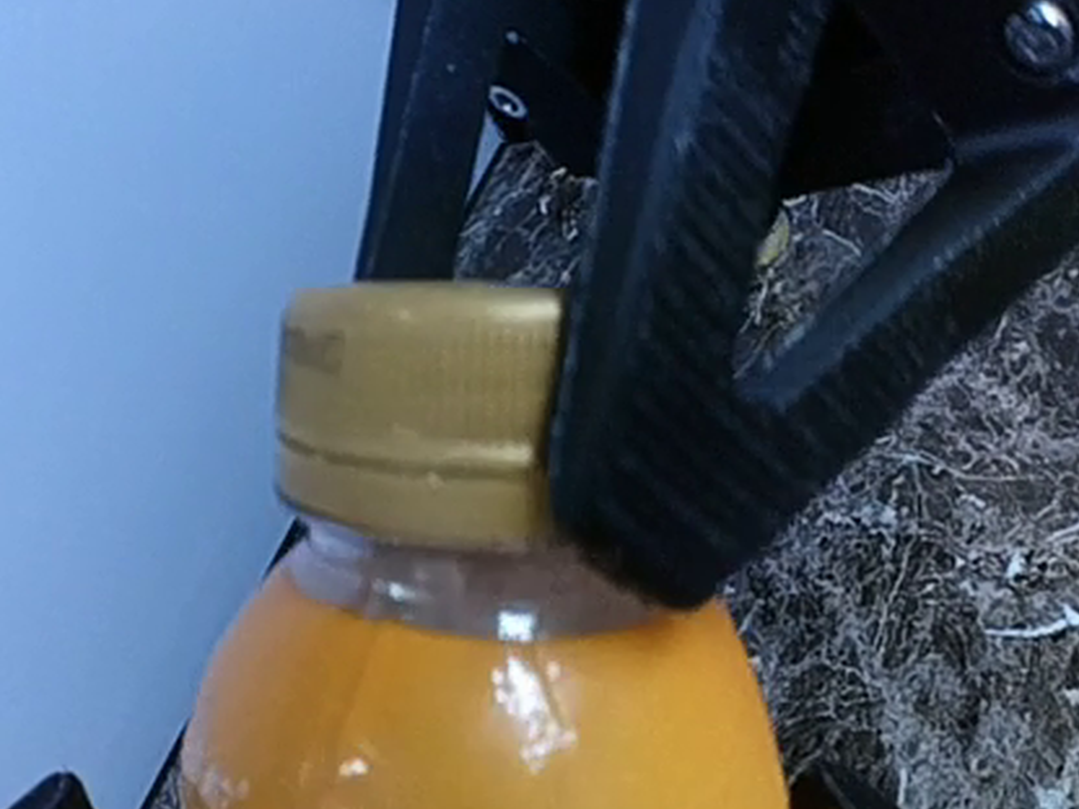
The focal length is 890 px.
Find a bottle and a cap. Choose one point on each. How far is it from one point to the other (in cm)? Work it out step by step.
Bottle: at (465, 758), depth ~ 5.8 cm
Cap: at (413, 387), depth ~ 6.3 cm
Offset across the image ~ 2.6 cm
Depth offset = 6.3 - 5.8 = 0.5 cm
Distance = sqrt(offset across the image**2 + depth offset**2) = sqrt(2.6**2 + 0.5**2) = 2.6 cm
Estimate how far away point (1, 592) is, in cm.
56.2
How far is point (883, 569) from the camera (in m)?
0.422
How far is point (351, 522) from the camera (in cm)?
6.6
